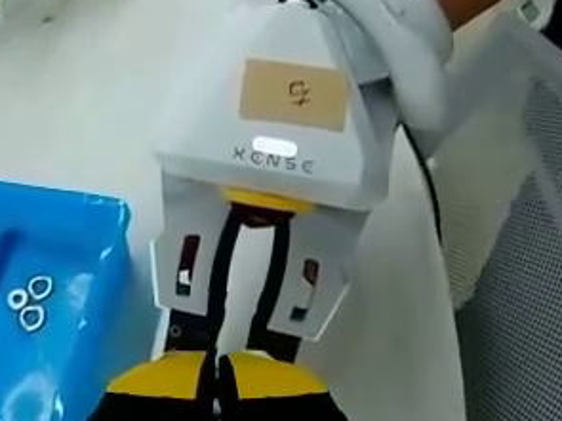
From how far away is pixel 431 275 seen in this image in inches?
11.37

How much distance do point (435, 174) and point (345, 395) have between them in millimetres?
241

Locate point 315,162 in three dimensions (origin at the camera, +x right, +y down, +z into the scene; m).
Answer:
(0.008, -0.011, 0.095)

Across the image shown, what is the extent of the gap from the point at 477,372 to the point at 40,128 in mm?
449

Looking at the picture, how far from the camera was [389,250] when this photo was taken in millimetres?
299

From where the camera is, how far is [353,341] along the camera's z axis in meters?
0.249

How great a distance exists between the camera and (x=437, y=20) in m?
0.092

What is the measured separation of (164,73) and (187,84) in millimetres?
349

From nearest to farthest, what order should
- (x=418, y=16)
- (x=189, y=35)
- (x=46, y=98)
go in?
(x=418, y=16) → (x=46, y=98) → (x=189, y=35)

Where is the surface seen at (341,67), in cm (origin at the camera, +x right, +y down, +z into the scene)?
(1.6, -3.6, 9.7)

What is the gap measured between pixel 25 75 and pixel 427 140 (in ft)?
1.504

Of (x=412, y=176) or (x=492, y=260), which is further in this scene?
(x=412, y=176)

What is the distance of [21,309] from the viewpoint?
0.718ft

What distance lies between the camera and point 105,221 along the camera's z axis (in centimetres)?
23.5

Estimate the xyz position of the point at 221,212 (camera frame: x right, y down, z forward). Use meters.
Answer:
(-0.023, 0.001, 0.157)

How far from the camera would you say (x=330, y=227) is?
0.525ft

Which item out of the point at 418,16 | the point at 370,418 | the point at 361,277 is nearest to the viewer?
the point at 418,16

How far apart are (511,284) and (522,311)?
0.087ft

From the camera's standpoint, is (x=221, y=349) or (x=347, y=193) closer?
(x=347, y=193)

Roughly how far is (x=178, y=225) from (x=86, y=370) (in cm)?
10.4

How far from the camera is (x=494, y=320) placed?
11.38 inches

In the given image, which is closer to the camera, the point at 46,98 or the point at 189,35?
the point at 46,98

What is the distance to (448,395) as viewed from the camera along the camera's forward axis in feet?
0.755
